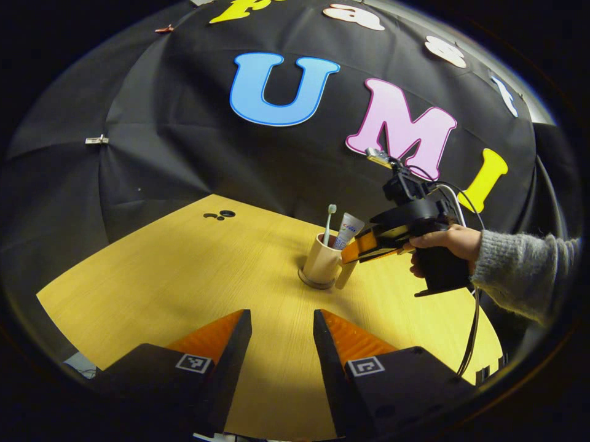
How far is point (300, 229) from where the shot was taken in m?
0.68

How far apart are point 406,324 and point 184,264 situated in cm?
52.3

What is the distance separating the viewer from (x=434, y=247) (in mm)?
209

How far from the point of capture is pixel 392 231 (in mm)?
234

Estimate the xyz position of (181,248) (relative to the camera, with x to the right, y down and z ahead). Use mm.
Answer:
(-258, 70, 392)

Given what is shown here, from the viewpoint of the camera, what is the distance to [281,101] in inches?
19.02

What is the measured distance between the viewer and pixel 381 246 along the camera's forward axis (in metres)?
0.26

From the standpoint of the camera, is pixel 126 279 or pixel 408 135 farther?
pixel 408 135

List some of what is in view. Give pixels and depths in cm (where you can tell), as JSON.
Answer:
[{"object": "black cable", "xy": [472, 333]}, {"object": "toothpaste tube", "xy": [350, 229], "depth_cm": 38.3}, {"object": "grey sleeve", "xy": [520, 270]}, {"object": "wooden desk", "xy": [170, 276], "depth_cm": 30.5}, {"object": "dark round coaster", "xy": [314, 284], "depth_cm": 41.4}]

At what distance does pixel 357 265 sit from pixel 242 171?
523 mm

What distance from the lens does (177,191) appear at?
0.64m

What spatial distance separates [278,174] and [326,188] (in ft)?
0.57

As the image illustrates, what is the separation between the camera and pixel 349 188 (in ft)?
2.08

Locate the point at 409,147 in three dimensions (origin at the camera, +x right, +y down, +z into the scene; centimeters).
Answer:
(36.9, -26.7, 51.2)

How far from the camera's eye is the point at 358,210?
680 millimetres

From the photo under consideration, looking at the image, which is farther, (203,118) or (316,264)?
(203,118)

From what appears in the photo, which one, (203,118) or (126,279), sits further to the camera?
(203,118)

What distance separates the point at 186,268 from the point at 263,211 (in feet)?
1.42
